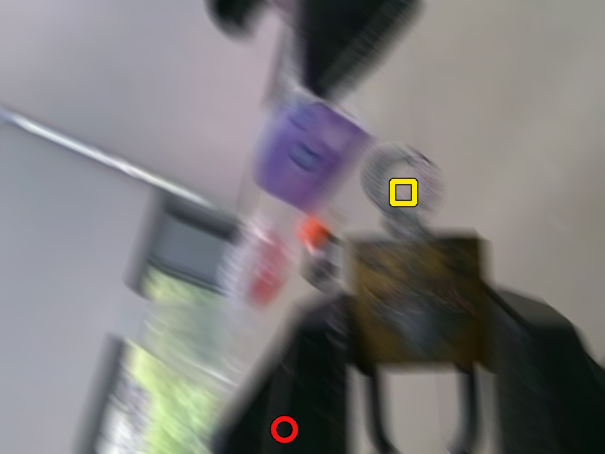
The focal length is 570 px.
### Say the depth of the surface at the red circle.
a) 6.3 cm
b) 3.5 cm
a

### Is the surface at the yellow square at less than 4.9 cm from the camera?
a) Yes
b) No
b

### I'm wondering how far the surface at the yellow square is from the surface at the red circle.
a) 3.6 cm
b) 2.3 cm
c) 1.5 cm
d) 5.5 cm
d

